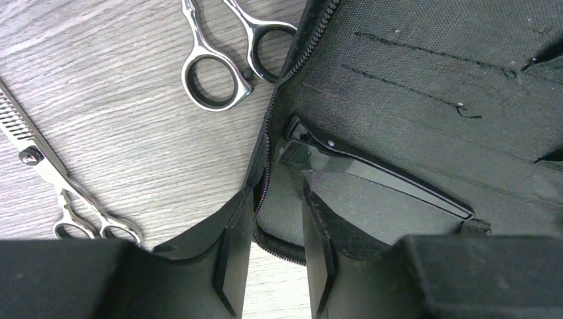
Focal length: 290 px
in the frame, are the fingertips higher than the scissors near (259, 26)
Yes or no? no
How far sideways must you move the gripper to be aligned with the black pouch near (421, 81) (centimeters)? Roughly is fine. right by 6cm
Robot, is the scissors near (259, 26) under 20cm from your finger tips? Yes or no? yes
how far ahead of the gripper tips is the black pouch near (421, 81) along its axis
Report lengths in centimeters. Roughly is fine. 2cm
